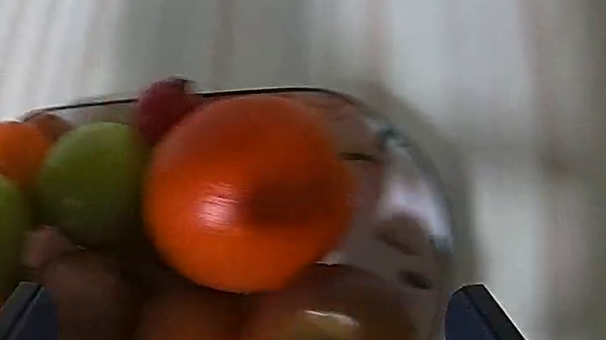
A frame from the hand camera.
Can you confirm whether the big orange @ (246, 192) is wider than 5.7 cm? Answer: Yes
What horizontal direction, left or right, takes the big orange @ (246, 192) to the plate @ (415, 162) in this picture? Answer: right
